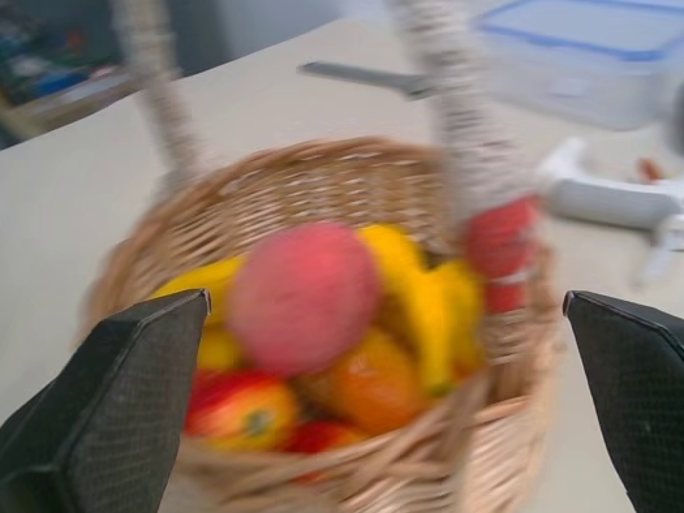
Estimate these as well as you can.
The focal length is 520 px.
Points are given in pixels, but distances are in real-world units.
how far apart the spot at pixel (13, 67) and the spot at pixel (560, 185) 115.9 centimetres
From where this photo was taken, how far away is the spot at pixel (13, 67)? 108.6 centimetres
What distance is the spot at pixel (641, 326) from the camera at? 7.5 centimetres
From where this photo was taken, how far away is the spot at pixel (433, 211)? 29.8 centimetres
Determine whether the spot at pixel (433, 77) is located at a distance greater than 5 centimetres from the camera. yes
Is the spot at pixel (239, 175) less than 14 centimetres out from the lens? no
